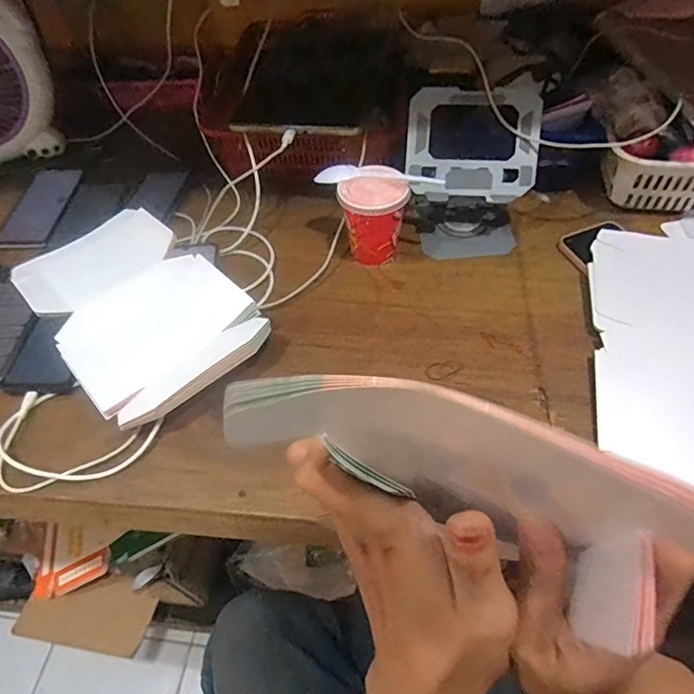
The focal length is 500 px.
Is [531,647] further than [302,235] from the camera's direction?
No

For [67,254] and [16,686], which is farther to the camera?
[16,686]

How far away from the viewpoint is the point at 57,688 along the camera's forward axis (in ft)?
3.170

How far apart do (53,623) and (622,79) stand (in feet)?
3.416

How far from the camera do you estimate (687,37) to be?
63.8 centimetres

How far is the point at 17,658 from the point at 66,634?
449mm

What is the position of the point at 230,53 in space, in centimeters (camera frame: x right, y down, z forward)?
(-18.0, -45.6, 78.2)

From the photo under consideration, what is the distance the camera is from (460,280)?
576 mm

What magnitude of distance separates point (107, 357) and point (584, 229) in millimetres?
543

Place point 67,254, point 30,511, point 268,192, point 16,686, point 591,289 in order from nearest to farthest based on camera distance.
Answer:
point 30,511, point 591,289, point 67,254, point 268,192, point 16,686

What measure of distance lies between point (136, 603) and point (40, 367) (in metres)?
0.448

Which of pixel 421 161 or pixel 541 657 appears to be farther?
pixel 421 161

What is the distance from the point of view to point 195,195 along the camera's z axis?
0.674 meters

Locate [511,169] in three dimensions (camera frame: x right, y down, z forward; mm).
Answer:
(187, -203, 574)

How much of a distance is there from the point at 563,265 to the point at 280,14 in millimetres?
546

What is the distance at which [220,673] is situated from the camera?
1.702 ft

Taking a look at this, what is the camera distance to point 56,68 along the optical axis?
0.781m

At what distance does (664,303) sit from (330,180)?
14.68 inches

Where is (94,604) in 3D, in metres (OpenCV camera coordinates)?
(-0.385, 0.392, 0.769)

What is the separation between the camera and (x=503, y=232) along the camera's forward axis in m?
0.613

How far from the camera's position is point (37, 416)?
0.490m

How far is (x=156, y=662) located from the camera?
1.006 metres

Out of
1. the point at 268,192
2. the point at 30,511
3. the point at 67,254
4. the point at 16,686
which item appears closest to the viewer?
the point at 30,511
